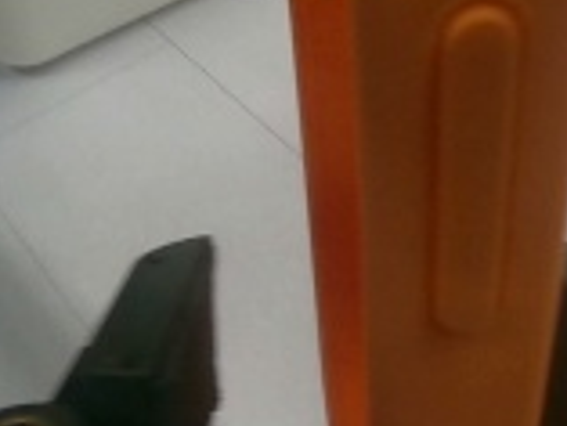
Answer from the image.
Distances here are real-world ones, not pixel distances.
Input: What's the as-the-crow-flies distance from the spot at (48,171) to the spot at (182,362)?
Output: about 213 millimeters
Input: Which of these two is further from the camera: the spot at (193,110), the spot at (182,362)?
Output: the spot at (193,110)
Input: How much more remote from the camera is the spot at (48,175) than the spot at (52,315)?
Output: about 38 millimeters
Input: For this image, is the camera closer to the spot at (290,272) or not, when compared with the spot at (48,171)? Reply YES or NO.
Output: YES
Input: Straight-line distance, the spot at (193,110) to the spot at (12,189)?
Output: about 70 millimeters
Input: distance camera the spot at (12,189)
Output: about 276 millimeters
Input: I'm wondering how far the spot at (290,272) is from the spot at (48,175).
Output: about 97 millimeters
